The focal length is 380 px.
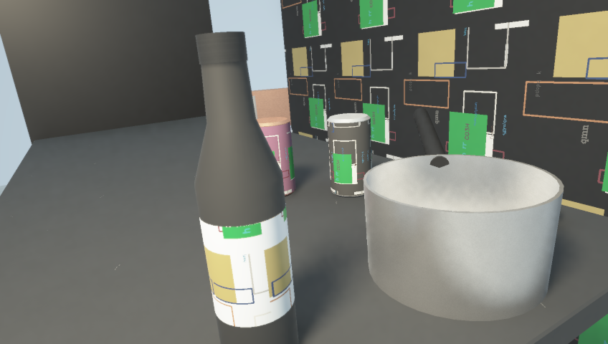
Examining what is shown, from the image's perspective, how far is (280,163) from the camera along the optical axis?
0.598 m

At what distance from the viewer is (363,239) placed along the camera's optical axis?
1.504 ft

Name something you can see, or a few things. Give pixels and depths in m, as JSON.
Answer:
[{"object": "bottle", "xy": [241, 204], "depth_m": 0.238}, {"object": "can", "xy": [349, 153], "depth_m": 0.568}, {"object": "pot", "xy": [461, 244], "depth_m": 0.291}]

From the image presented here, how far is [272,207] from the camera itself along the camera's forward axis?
0.249 m

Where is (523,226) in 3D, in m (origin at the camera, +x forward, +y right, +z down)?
(0.285, 0.162, 0.040)

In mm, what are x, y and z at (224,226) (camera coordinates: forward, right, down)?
(242, -50, 35)

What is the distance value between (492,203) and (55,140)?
4.621ft

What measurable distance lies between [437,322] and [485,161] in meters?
0.192

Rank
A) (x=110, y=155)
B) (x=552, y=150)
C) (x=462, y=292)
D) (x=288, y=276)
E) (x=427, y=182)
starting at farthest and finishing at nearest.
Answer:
(x=110, y=155) → (x=552, y=150) → (x=427, y=182) → (x=462, y=292) → (x=288, y=276)

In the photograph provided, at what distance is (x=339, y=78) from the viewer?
1.477 metres

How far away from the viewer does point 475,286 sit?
0.299m

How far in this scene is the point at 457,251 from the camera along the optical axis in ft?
0.964

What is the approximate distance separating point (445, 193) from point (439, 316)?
0.554ft

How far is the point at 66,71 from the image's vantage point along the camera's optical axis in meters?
1.383

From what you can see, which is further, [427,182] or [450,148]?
[450,148]

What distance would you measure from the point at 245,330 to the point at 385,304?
13.5 centimetres

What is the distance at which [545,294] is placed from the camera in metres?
0.333

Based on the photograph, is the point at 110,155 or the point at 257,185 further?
the point at 110,155
